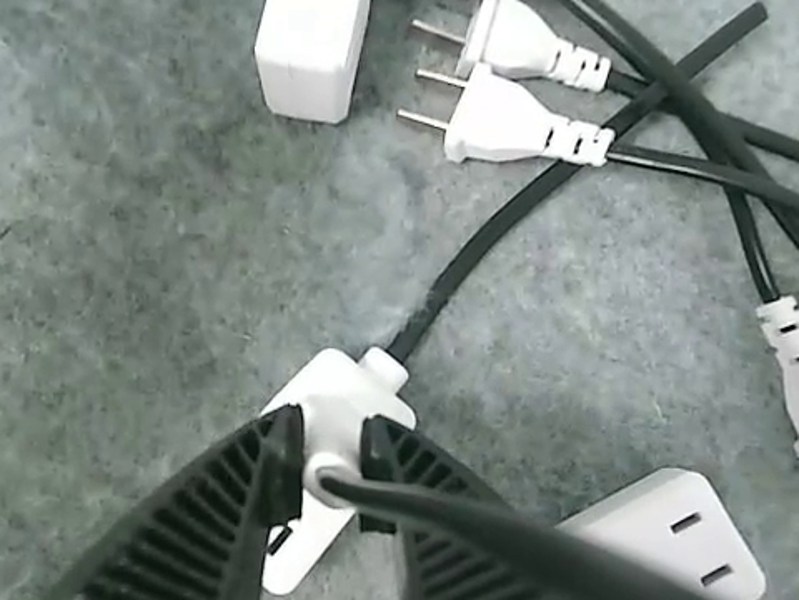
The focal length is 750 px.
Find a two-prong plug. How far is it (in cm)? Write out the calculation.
Location: (498, 125)
Opposite edges: (488, 161), (525, 90)
Apparent span = √((525 - 488)² + (161 - 90)²) = 80 px
Physical span ≈ 1.9 cm
Depth = focal length × physical span / apparent span = 750 × 1.9 / 80 = 17.8 cm
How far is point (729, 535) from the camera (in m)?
0.16
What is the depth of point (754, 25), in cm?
19.7
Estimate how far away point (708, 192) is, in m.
0.20
